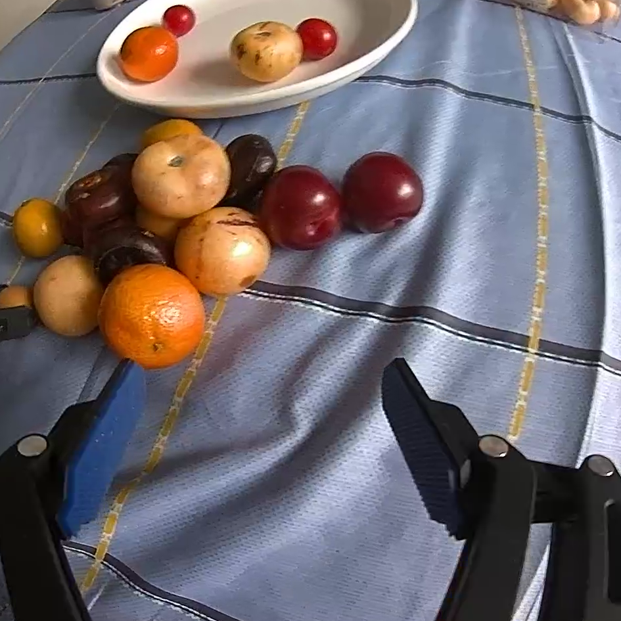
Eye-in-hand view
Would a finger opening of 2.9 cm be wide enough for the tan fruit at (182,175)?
No.
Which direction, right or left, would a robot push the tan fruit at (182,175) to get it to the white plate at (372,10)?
right
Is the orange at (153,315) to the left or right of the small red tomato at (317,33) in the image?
left
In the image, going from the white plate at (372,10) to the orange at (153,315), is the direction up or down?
down
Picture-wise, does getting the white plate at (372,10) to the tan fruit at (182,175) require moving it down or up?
down
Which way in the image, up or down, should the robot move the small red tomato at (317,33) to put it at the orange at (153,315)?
down
